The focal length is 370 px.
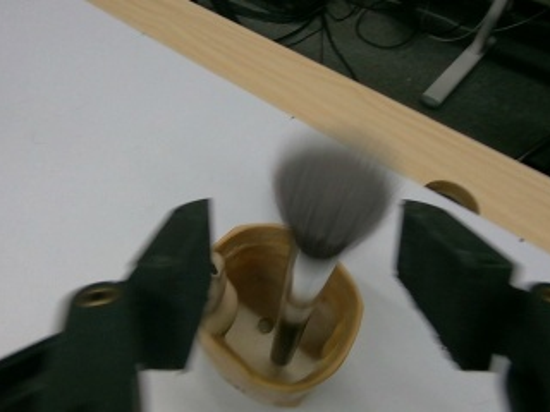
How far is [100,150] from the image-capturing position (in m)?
0.304

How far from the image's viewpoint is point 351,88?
381mm

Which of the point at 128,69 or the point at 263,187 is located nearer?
the point at 263,187

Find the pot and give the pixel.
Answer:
(243, 363)

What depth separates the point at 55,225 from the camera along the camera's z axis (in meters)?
0.264

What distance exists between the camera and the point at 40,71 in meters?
0.356

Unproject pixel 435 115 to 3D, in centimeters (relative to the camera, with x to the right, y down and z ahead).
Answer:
(53.9, -30.2, 124.8)

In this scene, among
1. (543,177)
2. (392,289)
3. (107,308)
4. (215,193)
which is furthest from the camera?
(543,177)

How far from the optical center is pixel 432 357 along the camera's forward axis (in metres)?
0.219

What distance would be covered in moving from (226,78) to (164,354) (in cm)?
35.4

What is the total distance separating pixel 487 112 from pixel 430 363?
4.220 ft

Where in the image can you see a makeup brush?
(315,249)

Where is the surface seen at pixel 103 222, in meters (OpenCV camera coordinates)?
(-0.122, 0.012, 0.266)

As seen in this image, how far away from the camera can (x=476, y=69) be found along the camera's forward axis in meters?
1.381

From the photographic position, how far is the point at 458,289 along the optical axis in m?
0.073

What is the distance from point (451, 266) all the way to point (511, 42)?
180.0 cm

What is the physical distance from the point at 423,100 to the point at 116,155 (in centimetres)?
120.6

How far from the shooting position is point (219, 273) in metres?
0.133

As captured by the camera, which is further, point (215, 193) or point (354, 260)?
point (215, 193)
